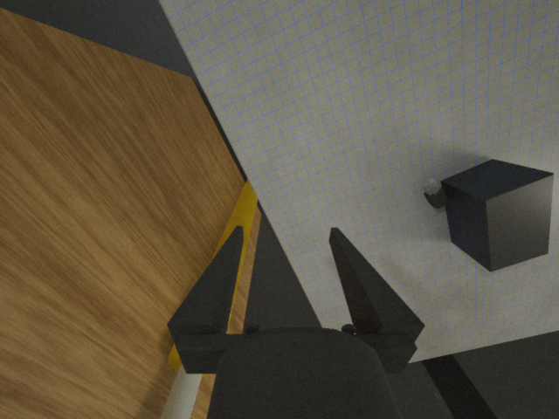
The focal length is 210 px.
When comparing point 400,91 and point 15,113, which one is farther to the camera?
point 15,113

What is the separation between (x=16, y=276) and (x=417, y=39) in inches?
18.69

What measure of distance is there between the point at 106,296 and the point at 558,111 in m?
0.595

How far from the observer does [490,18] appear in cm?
17.5

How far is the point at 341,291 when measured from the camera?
315 millimetres

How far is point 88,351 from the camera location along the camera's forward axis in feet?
0.874

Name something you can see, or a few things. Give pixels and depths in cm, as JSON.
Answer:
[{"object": "plug", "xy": [434, 194], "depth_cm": 23.2}, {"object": "box", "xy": [500, 212], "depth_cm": 19.1}]

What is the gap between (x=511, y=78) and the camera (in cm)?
19.4

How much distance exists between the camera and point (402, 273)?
300 millimetres

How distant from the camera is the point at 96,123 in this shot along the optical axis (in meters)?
0.399

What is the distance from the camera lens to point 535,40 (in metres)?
0.182

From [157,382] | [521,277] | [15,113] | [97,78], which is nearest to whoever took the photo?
[15,113]

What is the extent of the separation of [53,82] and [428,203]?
23.94 inches

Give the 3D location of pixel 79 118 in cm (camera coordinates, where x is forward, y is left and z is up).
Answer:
(37.0, 35.9, 16.4)

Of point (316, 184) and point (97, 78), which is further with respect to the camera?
point (97, 78)

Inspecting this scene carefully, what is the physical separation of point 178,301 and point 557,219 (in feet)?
2.030

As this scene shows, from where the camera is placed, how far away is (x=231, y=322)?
1.922 ft

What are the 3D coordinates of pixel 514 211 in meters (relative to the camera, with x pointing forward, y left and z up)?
(0.191, -0.218, -0.002)
